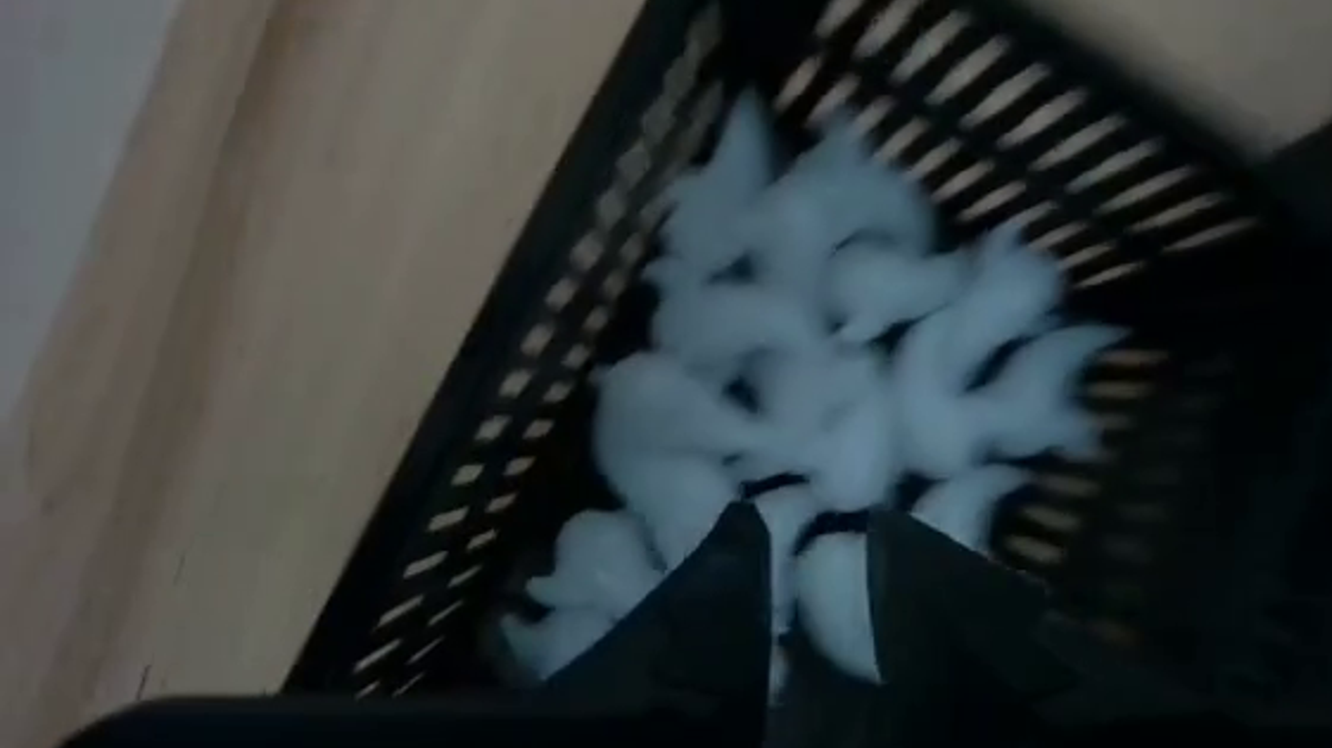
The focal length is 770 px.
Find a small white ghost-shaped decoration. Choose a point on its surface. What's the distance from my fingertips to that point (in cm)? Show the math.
Where the fingertips would meet: pixel (836, 550), depth ~ 11.0 cm
Small white ghost-shaped decoration: pixel (604, 578), depth ~ 13.5 cm
Forward = object depth - fingertip depth = 13.5 - 11.0 = 2.5 cm
Right of the fingertips ~ -3.8 cm
Down from the fingertips ~ 0.9 cm
Straight-line distance = sqrt(forward**2 + right**2 + down**2) = sqrt(2.5**2 + (-3.8)**2 + 0.9**2) = 4.6 cm
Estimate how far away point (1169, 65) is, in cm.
16.0
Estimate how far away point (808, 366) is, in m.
0.14
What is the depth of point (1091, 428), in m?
0.15
